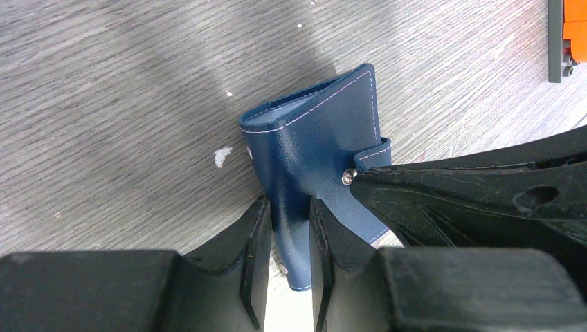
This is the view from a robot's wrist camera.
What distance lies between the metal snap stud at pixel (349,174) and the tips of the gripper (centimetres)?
3.5 cm.

